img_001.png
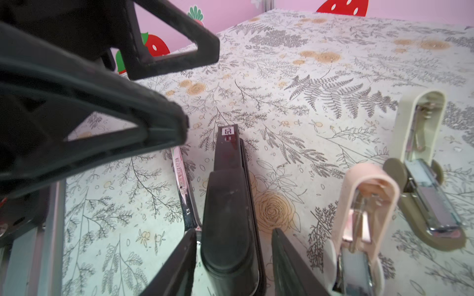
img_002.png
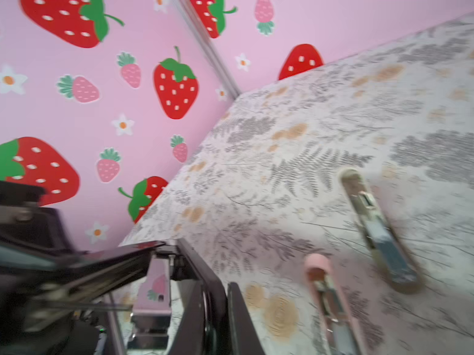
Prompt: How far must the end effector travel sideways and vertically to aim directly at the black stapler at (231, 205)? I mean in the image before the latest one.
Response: Left: 0.1 centimeters and up: 1.5 centimeters.

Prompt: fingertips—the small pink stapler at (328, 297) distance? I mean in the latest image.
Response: 12.5 centimeters.

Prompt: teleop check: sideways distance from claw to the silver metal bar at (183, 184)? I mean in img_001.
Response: Left: 5.4 centimeters.

